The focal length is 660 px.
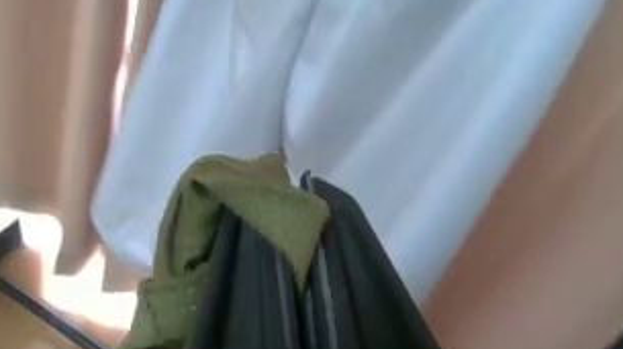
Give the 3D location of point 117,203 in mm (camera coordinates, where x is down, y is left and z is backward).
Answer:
(33, 225, -750)

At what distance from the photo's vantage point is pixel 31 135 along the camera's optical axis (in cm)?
87.2

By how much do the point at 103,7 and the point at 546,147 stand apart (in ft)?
1.552

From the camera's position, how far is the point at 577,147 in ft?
2.132

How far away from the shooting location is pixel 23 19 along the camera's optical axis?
758 millimetres

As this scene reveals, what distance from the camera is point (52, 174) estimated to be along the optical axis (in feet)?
2.976

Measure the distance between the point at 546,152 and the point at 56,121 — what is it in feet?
1.924

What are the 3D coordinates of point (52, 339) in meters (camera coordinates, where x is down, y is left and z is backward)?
(0.242, 0.380, -0.923)

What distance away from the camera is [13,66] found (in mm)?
806

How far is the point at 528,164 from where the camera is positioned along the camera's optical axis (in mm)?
673

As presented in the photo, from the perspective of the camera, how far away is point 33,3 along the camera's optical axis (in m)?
0.741

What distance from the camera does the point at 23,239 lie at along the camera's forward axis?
100.6 cm

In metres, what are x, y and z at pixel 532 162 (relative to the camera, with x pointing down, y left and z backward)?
(-0.010, -0.212, -0.670)

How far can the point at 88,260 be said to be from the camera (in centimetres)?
100.7
